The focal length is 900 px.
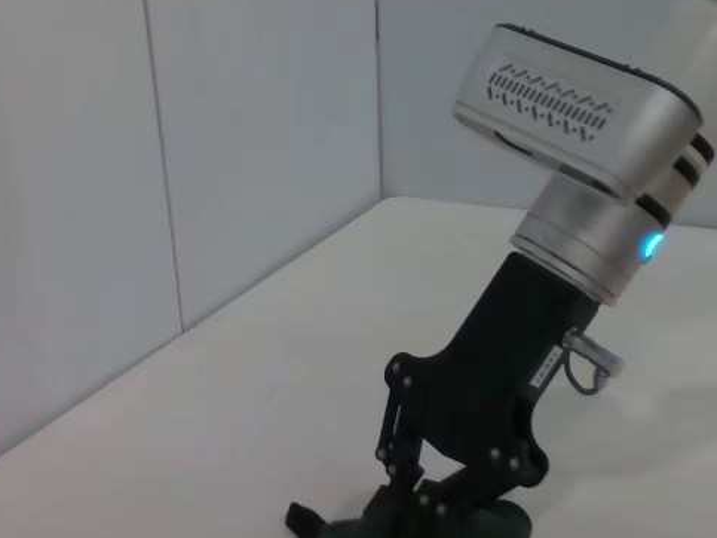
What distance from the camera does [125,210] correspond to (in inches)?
25.38

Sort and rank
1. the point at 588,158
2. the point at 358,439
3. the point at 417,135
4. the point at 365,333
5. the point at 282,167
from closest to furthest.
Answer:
the point at 588,158 < the point at 358,439 < the point at 365,333 < the point at 282,167 < the point at 417,135

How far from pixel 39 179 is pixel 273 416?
0.703 feet

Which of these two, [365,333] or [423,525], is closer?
[423,525]

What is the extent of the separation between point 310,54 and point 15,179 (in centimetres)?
36.6

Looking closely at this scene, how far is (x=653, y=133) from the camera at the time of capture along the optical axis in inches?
15.08

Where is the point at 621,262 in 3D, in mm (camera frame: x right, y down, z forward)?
(125, -3, 431)

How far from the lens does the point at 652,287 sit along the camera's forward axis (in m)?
0.797

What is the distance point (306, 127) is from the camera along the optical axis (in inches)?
33.92

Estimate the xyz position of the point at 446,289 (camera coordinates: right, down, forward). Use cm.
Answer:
(7.8, 1.8, 80.3)

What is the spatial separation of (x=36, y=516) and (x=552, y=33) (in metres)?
0.658

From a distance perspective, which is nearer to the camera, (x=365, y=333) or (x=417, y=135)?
(x=365, y=333)

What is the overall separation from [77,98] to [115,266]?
0.123 meters

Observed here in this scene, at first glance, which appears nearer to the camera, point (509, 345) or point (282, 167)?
point (509, 345)

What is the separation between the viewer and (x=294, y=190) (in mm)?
860

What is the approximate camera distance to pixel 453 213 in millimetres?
999

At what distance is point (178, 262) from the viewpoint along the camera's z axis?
2.333ft

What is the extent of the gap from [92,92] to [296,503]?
0.967ft

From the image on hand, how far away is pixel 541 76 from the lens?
405 mm

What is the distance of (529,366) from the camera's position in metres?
0.433

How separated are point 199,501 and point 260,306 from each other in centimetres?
26.8

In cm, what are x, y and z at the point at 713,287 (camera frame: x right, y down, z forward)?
(31.1, 1.6, 79.4)

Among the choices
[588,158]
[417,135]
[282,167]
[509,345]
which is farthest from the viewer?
[417,135]
